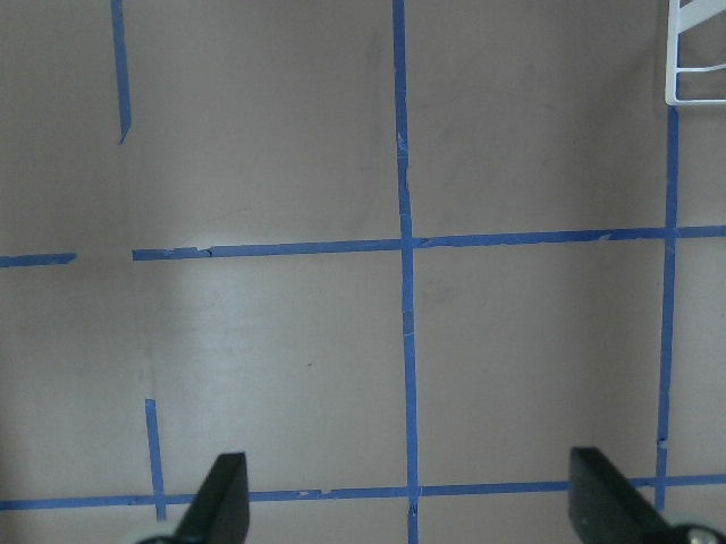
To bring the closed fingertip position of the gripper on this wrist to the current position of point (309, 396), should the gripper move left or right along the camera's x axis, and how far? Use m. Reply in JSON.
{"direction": "left", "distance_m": 0.065}

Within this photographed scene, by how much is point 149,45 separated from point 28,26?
10.7 cm

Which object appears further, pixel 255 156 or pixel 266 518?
pixel 266 518

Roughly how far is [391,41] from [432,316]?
0.246 metres

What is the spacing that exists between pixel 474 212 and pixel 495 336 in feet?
0.380

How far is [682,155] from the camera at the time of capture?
1.529 feet

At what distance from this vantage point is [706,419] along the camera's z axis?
1.631ft

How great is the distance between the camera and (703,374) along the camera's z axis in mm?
491

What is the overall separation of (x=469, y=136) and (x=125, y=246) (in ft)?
1.067

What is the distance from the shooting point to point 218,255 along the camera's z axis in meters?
0.481

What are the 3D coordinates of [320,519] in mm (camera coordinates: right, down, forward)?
(-44, 241, 513)

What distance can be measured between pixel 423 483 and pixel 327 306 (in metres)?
0.196

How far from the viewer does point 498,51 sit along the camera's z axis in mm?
456

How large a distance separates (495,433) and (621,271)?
190 millimetres

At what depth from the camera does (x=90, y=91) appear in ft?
1.520

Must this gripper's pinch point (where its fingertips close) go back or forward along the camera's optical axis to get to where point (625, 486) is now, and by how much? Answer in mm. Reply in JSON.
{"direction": "back", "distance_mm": 39}

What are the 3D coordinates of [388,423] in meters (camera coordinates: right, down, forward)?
(0.022, 0.143, 0.500)

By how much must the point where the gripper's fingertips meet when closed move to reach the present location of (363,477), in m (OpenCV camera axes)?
(-0.013, 0.140, 0.347)

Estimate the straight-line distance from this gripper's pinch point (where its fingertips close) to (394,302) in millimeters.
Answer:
327

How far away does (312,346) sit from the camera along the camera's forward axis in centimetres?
49.1

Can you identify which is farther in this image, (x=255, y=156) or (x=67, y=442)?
(x=67, y=442)

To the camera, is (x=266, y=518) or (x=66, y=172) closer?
(x=66, y=172)

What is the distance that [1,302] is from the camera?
0.488 m

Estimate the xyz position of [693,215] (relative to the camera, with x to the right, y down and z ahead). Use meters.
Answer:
(0.295, -0.051, 0.473)

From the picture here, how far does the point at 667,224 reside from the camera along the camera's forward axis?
0.474m
